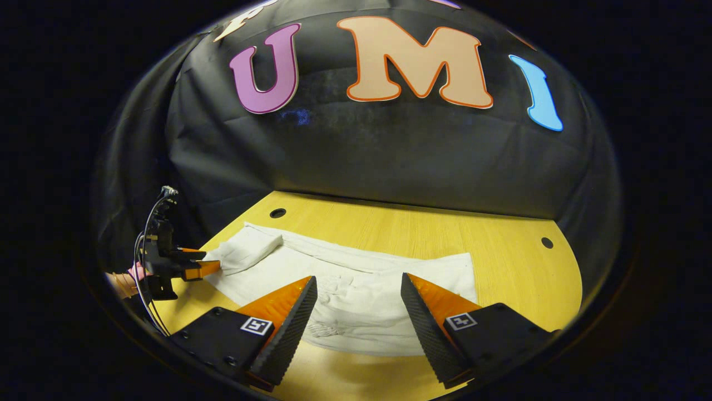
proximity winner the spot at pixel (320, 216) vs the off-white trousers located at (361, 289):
The off-white trousers located at (361, 289)
